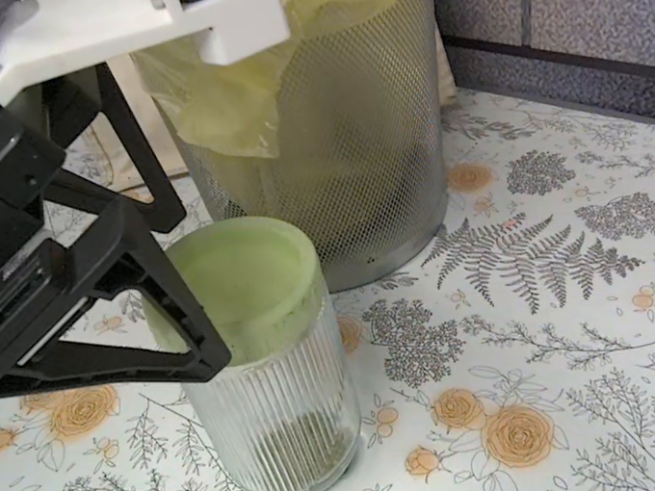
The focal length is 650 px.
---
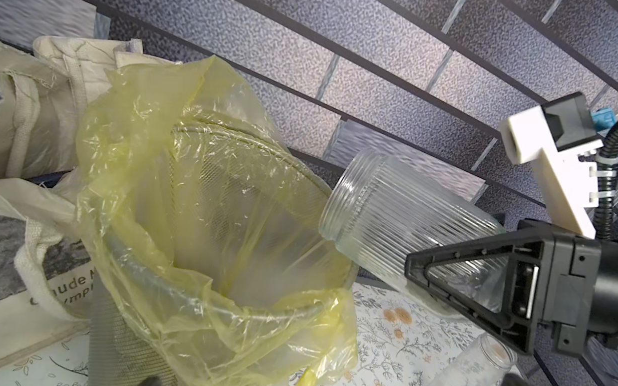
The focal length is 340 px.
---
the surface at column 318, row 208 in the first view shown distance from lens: 45.3 cm.
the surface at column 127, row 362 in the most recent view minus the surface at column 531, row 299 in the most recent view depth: 11.8 cm.
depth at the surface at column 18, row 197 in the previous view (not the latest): 19.8 cm.
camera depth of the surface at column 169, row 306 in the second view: 20.7 cm.
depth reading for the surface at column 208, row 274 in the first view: 31.5 cm.
